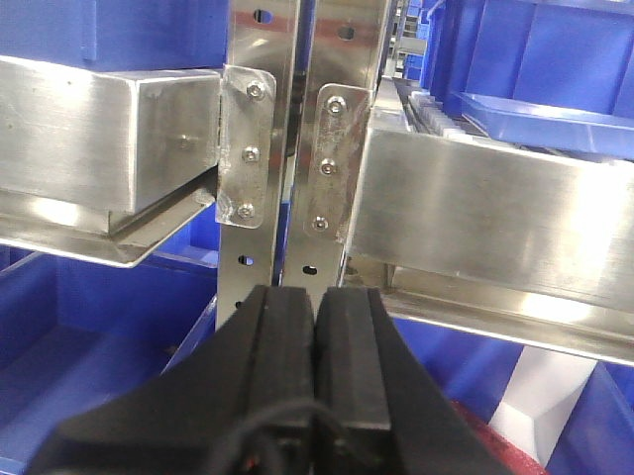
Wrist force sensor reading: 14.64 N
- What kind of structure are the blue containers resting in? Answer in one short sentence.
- They are resting in a metal rack.
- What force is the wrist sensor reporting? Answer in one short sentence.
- The wrist sensor is reporting 14.64 N.
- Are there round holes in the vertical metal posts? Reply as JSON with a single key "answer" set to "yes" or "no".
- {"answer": "yes"}
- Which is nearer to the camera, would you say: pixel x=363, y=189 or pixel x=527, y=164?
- Pixel x=527, y=164
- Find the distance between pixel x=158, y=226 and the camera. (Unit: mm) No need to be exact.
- About 324 millimetres
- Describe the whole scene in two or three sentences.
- A shiny metal rack with two upright posts near the middle holds blue containers on its upper and lower levels. Bolted plates join the posts to the side frames, and a white object and something red sit in the lower right. Dark gripper fingers reach in from the bottom edge.
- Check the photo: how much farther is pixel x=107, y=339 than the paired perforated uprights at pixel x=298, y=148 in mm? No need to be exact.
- About 575 millimetres
